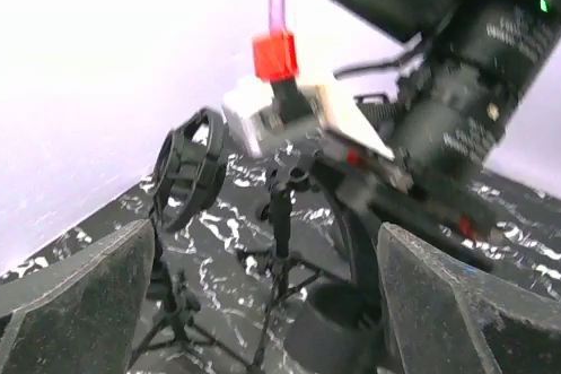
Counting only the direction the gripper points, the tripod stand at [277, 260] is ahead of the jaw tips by 165 mm.
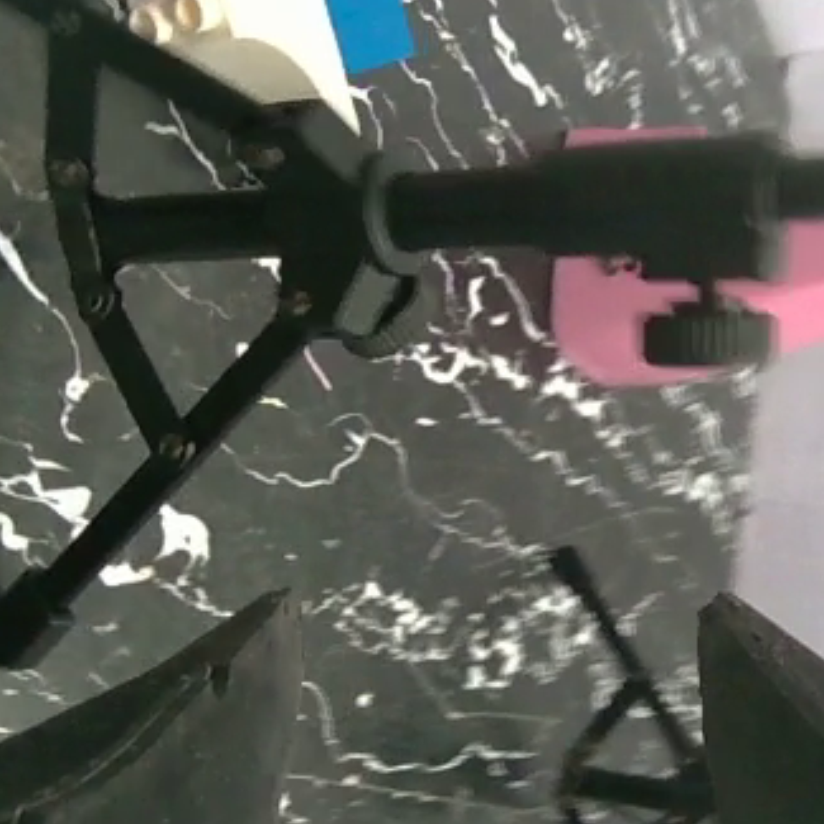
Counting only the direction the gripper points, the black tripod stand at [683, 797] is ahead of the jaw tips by 86 mm.
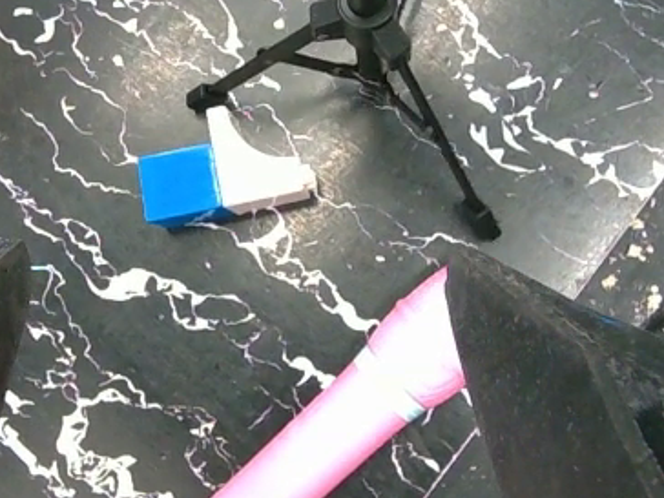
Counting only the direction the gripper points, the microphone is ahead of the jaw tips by 49 mm.
